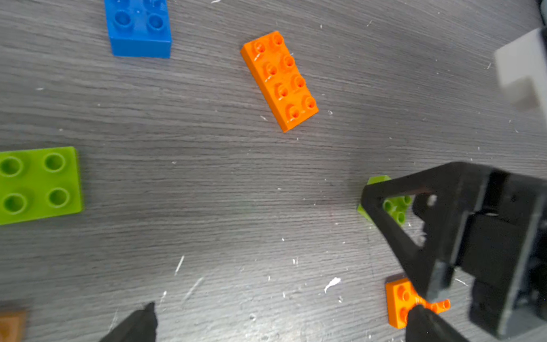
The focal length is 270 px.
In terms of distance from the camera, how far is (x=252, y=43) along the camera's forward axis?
0.622 ft

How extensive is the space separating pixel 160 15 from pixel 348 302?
221 millimetres

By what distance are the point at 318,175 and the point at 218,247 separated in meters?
0.091

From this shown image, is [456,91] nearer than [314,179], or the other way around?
[314,179]

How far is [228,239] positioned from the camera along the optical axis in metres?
0.175

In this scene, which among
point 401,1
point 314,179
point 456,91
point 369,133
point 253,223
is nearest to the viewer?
point 253,223

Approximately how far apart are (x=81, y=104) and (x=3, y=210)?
60mm

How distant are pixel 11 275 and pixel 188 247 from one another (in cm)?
8.1

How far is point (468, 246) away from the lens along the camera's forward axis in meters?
0.119

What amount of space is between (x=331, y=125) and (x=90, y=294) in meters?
0.190

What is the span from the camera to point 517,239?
10.4cm

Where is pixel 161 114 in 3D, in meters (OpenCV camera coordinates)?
(-0.069, -0.033, 0.168)

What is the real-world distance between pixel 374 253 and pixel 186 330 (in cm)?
15.2

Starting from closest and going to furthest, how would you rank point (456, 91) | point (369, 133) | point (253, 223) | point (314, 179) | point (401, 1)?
point (253, 223) < point (314, 179) < point (369, 133) < point (401, 1) < point (456, 91)

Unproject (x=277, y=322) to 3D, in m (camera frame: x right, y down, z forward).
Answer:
(0.003, 0.096, 0.182)

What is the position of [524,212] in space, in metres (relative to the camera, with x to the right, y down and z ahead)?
(0.097, 0.015, 0.104)

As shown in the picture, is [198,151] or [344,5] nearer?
[198,151]

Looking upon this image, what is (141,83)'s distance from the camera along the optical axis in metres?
0.165

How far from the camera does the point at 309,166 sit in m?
0.209

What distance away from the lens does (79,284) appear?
0.140 metres

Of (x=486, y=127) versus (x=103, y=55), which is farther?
(x=486, y=127)

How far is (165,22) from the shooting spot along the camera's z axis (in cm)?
15.2

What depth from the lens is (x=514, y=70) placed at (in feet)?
0.446
